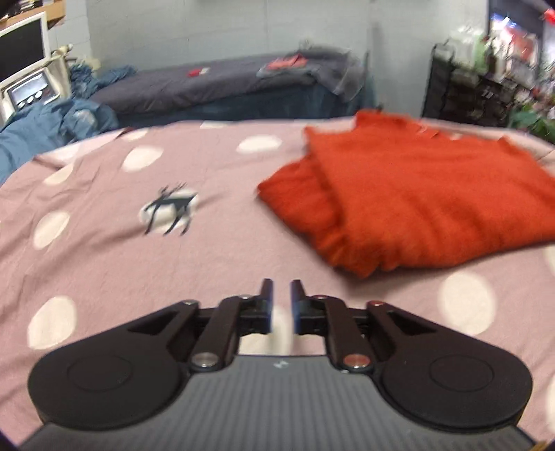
Input: Tell me if the dark massage bed at 222,90 is farther away than the pink dotted sheet at 104,264.
1. No
2. Yes
Output: 2
Input: Where along the depth axis is the folded orange sweater at 409,198, counting from the camera?
1. 23.8 centimetres
2. 12.4 centimetres
3. 87.8 centimetres
4. 45.8 centimetres
Output: 1
Input: Determine the distance from the dark massage bed at 222,90 to the pink dotted sheet at 104,264.
1. 83.9 centimetres
2. 124.9 centimetres
3. 185.8 centimetres
4. 276.6 centimetres
Output: 1
Input: how far the black shelf rack at 479,97 from pixel 212,97
1. 114.7 centimetres
2. 223.3 centimetres
Output: 1
Input: How far away from the viewer does the black shelf rack at 479,97 sit?
1. 161.0 centimetres
2. 78.9 centimetres
Output: 2
